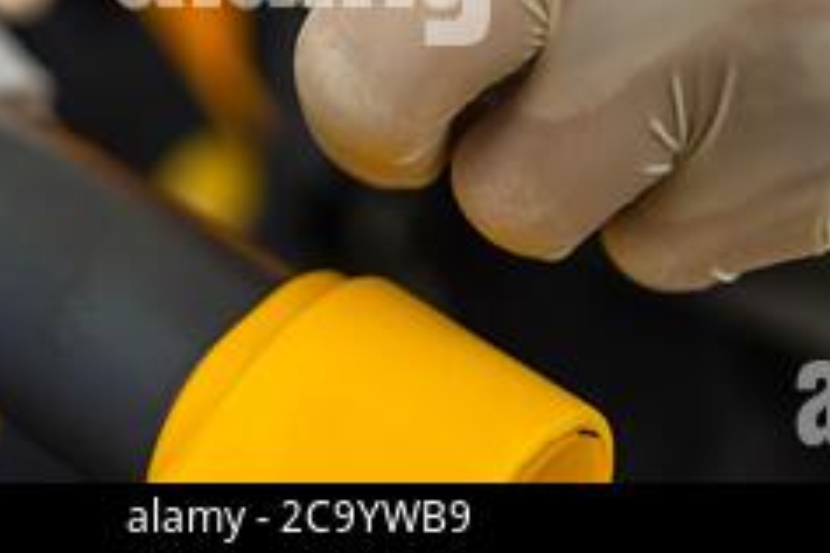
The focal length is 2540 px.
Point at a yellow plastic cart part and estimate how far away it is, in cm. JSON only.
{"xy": [372, 400], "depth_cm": 30.2}
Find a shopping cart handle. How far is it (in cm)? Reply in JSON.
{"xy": [19, 264], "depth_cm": 34.0}
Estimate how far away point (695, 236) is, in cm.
31.8
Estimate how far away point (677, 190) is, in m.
0.315
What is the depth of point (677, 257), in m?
0.322
